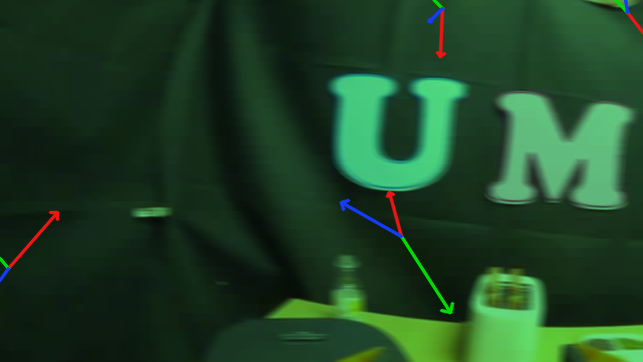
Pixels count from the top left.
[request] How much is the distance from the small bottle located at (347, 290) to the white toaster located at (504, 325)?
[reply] 35.3 cm
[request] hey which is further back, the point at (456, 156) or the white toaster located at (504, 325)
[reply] the point at (456, 156)
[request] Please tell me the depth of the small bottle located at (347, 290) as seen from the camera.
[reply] 77.6 cm
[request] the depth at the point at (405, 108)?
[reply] 87.5 cm
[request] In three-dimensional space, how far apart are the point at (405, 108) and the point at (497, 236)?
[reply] 41.1 cm
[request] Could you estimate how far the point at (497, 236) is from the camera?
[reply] 76.9 cm
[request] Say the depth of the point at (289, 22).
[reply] 100.7 cm
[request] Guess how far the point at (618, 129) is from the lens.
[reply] 62.7 cm
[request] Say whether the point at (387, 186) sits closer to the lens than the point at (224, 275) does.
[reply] yes
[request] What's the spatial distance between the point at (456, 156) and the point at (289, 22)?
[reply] 65.4 cm
